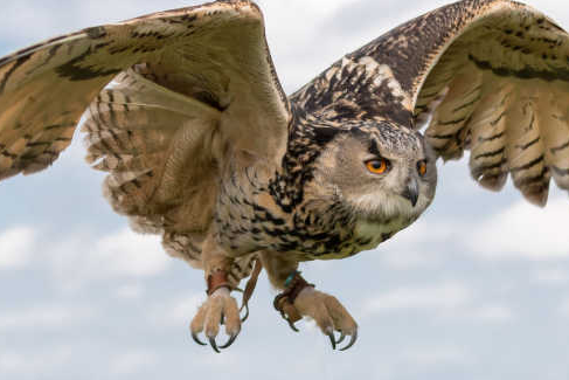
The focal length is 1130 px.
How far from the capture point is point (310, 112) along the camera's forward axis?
408 cm

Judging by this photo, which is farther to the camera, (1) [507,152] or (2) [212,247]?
(1) [507,152]

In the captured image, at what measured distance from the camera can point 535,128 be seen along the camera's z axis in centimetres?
523

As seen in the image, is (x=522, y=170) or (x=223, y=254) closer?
(x=223, y=254)

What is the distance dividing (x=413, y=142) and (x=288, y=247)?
564mm

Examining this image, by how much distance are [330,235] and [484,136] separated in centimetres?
176

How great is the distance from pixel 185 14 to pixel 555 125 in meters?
2.43

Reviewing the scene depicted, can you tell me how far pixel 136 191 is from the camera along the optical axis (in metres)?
4.39

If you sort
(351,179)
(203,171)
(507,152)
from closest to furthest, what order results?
(351,179) < (203,171) < (507,152)

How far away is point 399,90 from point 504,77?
3.66ft

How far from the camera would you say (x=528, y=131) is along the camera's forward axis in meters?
5.23

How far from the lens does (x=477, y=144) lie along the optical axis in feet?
17.2

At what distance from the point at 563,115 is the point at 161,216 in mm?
1943

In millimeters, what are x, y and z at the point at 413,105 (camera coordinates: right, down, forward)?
(462, -302, 4098)

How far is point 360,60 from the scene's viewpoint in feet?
14.2

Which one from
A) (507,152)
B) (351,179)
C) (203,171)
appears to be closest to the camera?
(351,179)

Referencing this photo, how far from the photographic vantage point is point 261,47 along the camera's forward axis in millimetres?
3608

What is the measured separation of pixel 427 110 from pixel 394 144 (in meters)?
1.57

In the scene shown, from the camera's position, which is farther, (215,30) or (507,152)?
(507,152)

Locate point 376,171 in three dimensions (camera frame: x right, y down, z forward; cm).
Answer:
(29, -6, 352)

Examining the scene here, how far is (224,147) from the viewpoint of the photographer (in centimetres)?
409

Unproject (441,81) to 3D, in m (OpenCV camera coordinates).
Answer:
(0.68, -0.47, 4.99)

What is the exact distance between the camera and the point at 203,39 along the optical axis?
12.0 ft
